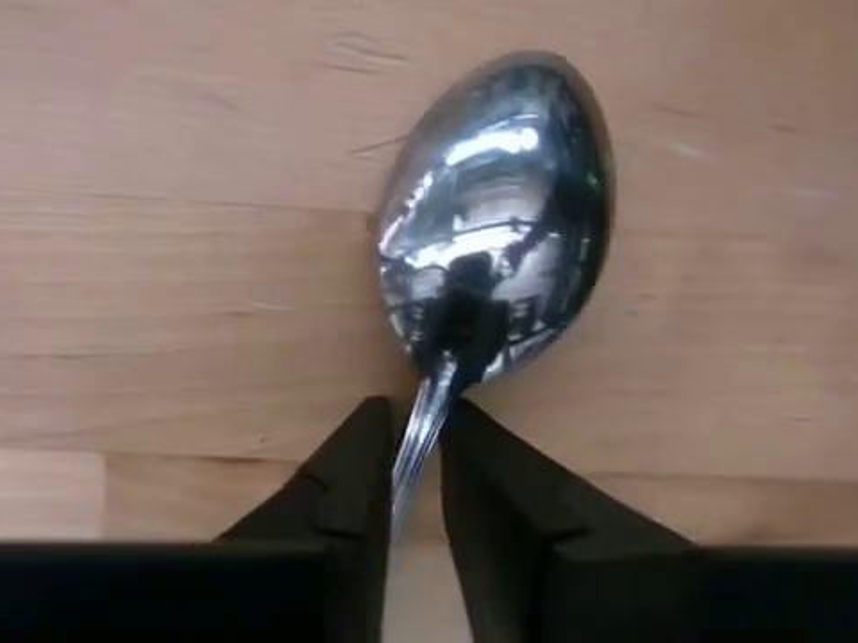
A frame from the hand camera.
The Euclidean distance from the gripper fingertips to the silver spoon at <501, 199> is 4.4 centimeters.
